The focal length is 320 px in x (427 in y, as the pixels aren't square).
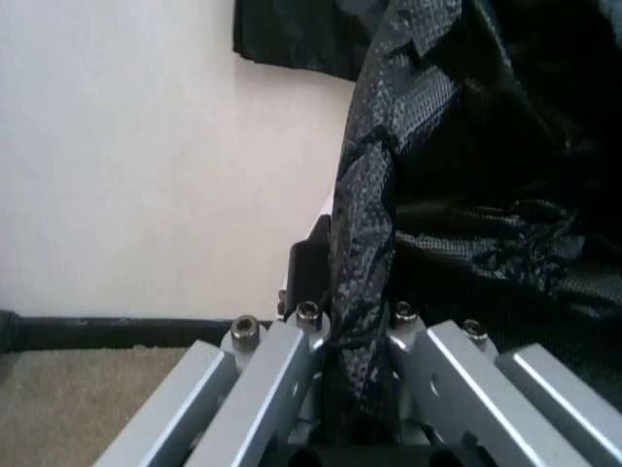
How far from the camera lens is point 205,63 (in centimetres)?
37.6

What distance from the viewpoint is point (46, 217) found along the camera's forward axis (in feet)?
1.404

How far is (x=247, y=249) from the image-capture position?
20.06 inches

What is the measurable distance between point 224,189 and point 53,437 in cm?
36.2

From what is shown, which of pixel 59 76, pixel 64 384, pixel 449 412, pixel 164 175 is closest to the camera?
pixel 449 412

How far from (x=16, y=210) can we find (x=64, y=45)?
0.638ft

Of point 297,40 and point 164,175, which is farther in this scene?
point 164,175

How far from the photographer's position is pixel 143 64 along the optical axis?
0.365 metres

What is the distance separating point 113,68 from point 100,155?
90mm

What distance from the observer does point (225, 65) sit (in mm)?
380

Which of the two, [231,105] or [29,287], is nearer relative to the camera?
[231,105]

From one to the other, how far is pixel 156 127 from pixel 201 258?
0.547 feet

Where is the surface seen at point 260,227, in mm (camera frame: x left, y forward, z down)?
(77, 494, -12)

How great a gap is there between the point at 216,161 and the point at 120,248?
183 millimetres

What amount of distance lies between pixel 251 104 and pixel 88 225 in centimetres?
26.7

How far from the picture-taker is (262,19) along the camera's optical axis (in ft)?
1.121

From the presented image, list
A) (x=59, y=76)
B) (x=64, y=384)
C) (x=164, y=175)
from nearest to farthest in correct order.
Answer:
(x=59, y=76) < (x=164, y=175) < (x=64, y=384)

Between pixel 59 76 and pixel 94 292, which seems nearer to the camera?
pixel 59 76

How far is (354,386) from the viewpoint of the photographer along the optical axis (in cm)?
9.0

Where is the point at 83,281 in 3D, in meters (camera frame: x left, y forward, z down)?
(0.352, 0.485, 0.051)

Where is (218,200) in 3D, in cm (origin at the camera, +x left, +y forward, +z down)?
(13.5, 46.2, -4.0)

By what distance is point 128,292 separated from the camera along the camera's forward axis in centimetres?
50.8

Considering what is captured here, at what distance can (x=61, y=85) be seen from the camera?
0.360m
